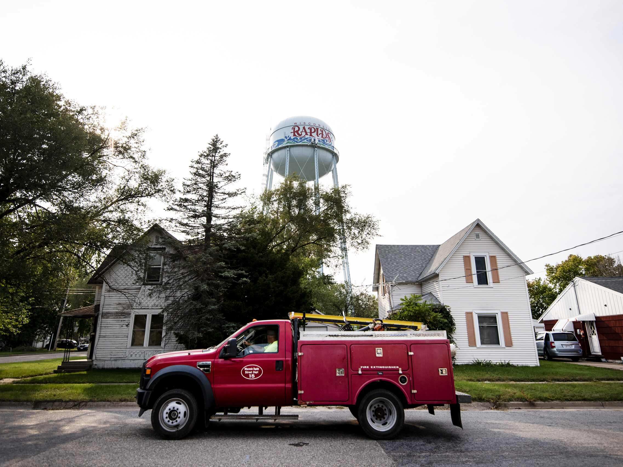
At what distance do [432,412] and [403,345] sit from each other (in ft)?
6.35

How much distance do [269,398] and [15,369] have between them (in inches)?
750

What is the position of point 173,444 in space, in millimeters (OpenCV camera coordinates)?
(-2316, 3551, 6635)

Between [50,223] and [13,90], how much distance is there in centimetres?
535

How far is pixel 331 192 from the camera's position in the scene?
27266 mm

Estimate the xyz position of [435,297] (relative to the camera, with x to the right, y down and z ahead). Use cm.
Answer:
(698, 361, 2272)

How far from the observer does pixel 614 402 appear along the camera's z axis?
11429 millimetres

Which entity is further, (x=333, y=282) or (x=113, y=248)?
(x=333, y=282)

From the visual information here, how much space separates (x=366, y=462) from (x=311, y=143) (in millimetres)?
32194

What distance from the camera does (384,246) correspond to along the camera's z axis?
28.7m

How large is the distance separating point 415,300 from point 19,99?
749 inches

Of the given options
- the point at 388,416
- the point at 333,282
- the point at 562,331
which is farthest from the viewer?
the point at 333,282

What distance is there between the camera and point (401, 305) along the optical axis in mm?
23348

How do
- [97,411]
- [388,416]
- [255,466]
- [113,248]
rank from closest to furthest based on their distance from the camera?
[255,466], [388,416], [97,411], [113,248]

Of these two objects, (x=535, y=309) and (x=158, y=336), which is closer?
(x=158, y=336)

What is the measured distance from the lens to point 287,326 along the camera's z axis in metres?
7.86

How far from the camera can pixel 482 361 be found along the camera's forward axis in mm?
21352

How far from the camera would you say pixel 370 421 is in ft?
24.0

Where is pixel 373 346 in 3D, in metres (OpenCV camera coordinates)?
(1.16, 2.12, 7.56)

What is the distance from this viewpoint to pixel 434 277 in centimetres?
2345

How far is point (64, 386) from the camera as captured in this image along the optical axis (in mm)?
12777

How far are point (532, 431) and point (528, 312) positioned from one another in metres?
16.2

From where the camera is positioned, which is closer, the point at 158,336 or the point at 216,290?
the point at 216,290
